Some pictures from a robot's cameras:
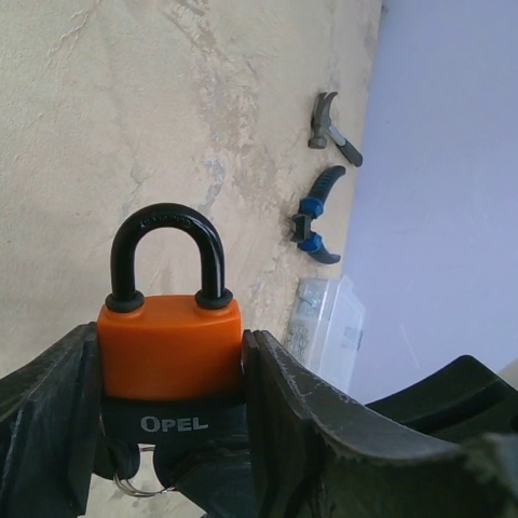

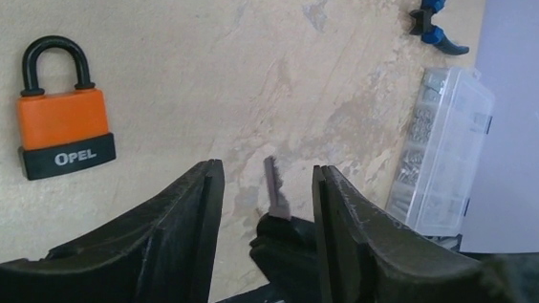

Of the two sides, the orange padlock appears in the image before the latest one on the left.
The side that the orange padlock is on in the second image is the left.
